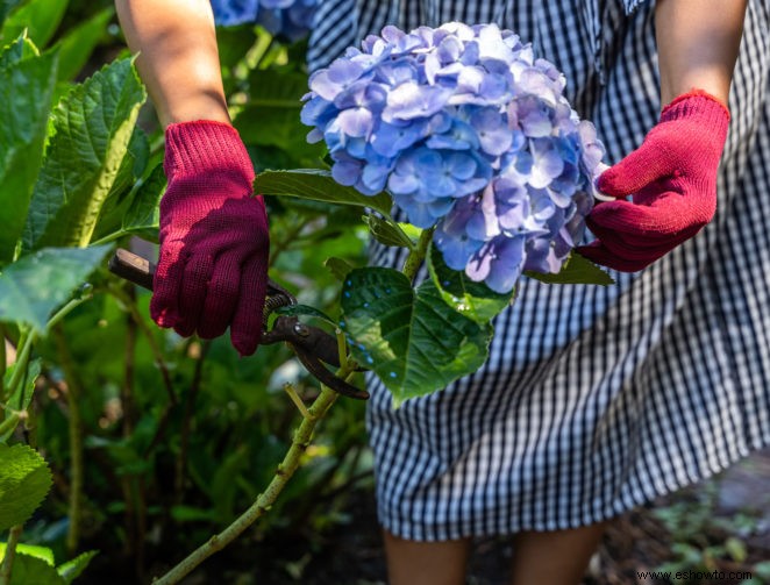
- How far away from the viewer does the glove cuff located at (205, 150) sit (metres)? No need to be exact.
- approximately 1.09 metres
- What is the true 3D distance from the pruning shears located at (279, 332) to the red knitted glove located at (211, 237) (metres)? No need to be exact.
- approximately 0.08 metres
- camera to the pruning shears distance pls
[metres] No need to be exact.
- approximately 1.02 metres
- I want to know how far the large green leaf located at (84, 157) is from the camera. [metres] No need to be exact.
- approximately 0.99 metres
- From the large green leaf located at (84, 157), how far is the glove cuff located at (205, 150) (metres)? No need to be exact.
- approximately 0.12 metres
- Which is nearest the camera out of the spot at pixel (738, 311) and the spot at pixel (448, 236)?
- the spot at pixel (448, 236)
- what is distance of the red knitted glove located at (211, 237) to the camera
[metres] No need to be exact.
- approximately 1.03 metres
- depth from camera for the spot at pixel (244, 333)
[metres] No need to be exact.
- approximately 1.01 metres
